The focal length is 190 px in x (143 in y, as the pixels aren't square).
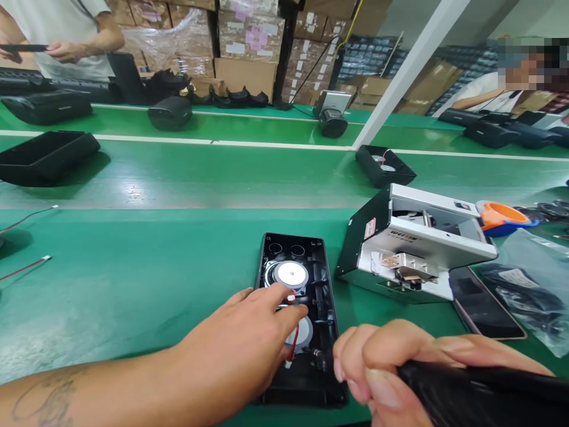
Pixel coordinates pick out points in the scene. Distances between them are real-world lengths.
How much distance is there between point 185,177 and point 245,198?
19.2cm

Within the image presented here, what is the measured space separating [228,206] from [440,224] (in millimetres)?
377

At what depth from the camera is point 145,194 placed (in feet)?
1.293

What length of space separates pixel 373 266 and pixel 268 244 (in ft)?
0.500

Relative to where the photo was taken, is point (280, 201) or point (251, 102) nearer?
point (280, 201)

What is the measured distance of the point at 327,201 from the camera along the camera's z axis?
47.5 cm

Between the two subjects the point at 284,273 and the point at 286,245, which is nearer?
the point at 284,273

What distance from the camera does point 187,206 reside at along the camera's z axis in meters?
0.384

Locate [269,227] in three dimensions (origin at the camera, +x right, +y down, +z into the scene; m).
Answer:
(-0.032, 0.037, 0.378)

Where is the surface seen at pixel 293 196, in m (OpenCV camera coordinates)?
(0.022, -0.055, 0.474)

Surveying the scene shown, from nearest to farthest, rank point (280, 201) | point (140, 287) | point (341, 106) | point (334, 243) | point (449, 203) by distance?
point (140, 287), point (449, 203), point (334, 243), point (280, 201), point (341, 106)

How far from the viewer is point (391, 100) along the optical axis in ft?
2.012

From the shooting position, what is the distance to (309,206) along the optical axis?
1.462ft

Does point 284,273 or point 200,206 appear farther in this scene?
point 200,206

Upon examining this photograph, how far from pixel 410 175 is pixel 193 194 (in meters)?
0.570

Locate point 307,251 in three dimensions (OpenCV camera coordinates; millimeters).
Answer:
(38, 85, 316)

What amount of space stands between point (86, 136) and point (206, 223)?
47.3 centimetres

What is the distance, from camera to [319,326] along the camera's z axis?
0.246 metres

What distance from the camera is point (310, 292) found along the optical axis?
27.9cm

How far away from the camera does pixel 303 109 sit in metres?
1.141

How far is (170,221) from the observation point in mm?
334

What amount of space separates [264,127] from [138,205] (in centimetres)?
97.6

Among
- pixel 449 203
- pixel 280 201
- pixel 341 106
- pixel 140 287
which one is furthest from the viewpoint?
pixel 341 106
